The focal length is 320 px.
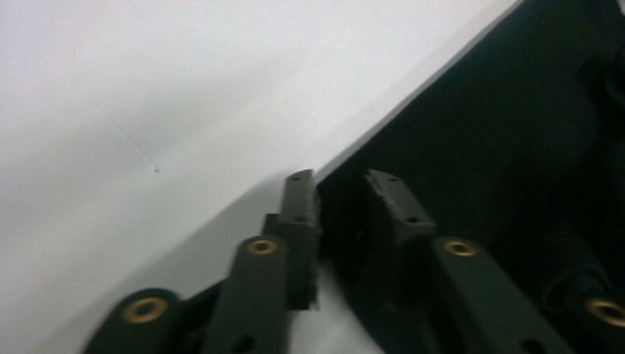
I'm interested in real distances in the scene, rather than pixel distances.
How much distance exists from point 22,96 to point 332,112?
0.106 m

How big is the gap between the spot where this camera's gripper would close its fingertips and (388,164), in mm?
21

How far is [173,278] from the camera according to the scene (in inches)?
3.65

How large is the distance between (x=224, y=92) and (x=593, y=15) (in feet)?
0.942

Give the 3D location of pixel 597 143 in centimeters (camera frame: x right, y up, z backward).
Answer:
(15.8, 1.9, -17.6)

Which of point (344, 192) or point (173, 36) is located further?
point (173, 36)

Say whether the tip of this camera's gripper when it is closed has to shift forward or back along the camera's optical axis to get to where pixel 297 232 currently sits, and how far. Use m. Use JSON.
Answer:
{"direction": "back", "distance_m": 0.041}

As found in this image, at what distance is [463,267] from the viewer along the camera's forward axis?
0.061 metres

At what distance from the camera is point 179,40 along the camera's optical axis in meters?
0.127

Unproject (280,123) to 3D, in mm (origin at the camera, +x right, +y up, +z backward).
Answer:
(-12, 21, -126)

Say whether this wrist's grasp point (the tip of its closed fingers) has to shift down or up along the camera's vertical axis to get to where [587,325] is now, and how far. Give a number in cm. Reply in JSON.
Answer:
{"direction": "down", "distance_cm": 1.8}

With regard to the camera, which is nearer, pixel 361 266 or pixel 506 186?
pixel 361 266

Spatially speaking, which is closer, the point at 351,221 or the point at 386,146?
the point at 351,221

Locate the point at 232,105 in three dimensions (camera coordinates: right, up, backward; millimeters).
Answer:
(-31, 27, -122)

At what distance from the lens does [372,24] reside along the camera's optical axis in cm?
16.8

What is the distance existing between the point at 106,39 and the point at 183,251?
0.085 metres

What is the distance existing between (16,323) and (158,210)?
0.135 feet

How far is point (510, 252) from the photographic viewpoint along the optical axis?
0.381 ft

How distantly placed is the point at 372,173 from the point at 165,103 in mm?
76

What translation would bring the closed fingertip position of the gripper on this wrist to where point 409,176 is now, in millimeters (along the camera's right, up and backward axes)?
(25, 8, -1)

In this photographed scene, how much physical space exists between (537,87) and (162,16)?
19.7cm

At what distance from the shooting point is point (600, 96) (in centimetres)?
19.9

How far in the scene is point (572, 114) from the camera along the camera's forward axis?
0.182 m

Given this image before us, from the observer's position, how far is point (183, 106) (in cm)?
11.5

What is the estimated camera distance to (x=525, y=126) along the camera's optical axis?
0.541 ft

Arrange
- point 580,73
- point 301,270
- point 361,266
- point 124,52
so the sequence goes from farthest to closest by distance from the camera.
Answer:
point 580,73 > point 124,52 > point 361,266 > point 301,270

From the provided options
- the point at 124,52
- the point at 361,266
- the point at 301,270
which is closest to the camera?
the point at 301,270
